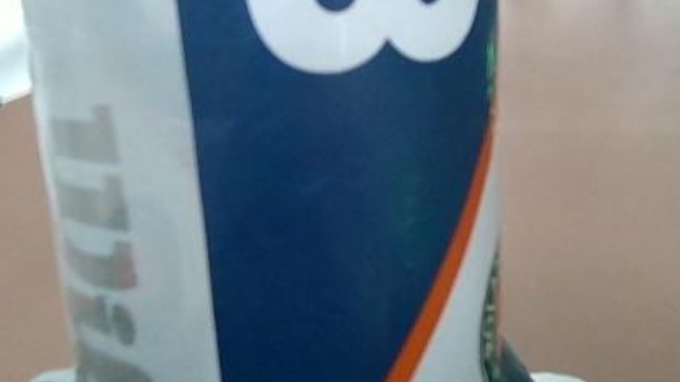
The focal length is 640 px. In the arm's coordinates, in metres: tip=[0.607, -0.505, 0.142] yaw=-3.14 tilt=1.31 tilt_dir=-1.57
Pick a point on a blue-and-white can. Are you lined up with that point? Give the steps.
Blue-and-white can: pixel (315, 122)
Where the gripper would land, going straight down: below the picture
Gap right in the picture ≈ 0.006 m
Gap up in the picture ≈ -0.065 m, ignoring height (the point only appears above the landing spot because of the viewpoint)
Picture right, in the arm's axes = (cos(yaw), sin(yaw)) = (cos(-3.14), sin(-3.14)) = (-1.000, -0.002)
Picture up, in the arm's axes = (-sin(yaw), cos(yaw)) = (0.002, -1.000)
Move = gap right × picture right + gap up × picture up = 0.006 × (-1.000, -0.002) + (-0.065) × (0.002, -1.000) = (-0.006, 0.065) m
Goal = tip + move = (0.607, -0.505) + (-0.006, 0.065) = (0.601, -0.440) m
Length of the move = √((-0.006)² + 0.065²) = 0.065 m
Lined up (within 0.02 m)? 0.065 ≥ 0.02, so no
